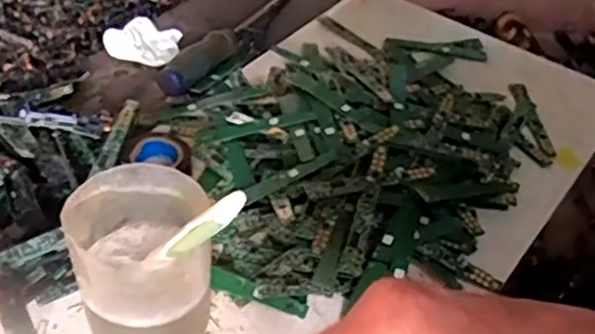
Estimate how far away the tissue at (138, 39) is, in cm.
64.8
